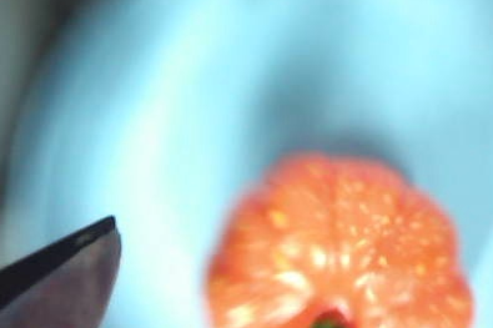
Along the gripper's pointing direction, the pumpkin lies ahead of the fingertips by 0.2 inches.
Measured from the fingertips in the gripper frame, the plate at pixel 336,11 lies 0.2 inches to the right, 1.5 inches up and 3.4 inches forward.
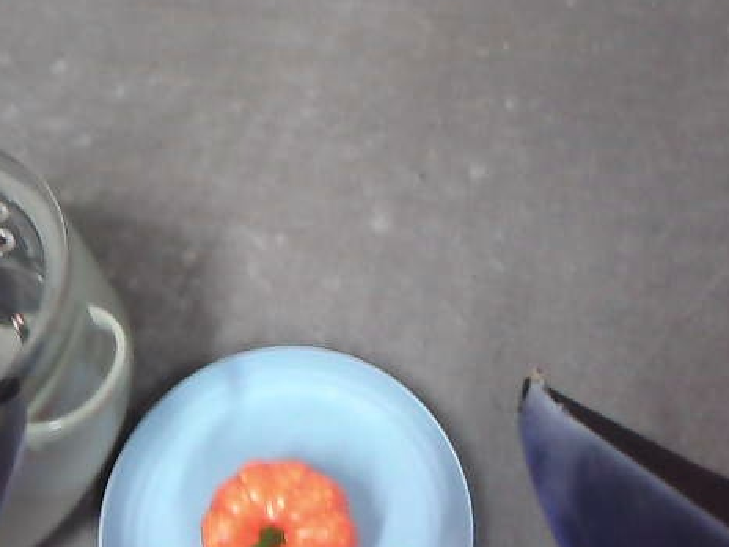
Along the gripper's pointing direction, the plate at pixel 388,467 lies ahead of the fingertips by 8.7 inches.
Measured from the fingertips in the gripper frame, the pumpkin lies 0.1 inches to the right, 6.8 inches down and 6.3 inches forward.
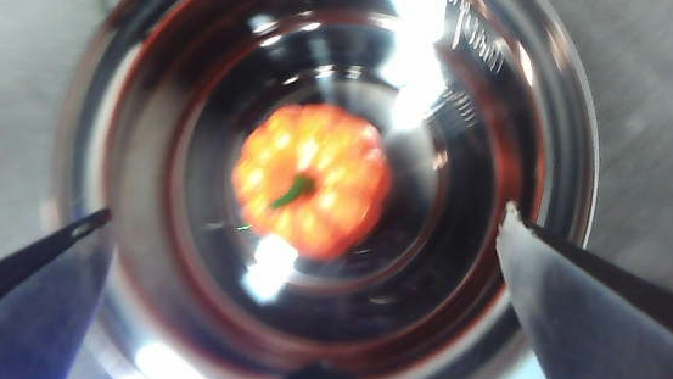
Along the gripper's pointing direction, the orange pumpkin at pixel 312,179 lies ahead of the fingertips by 4.7 inches.
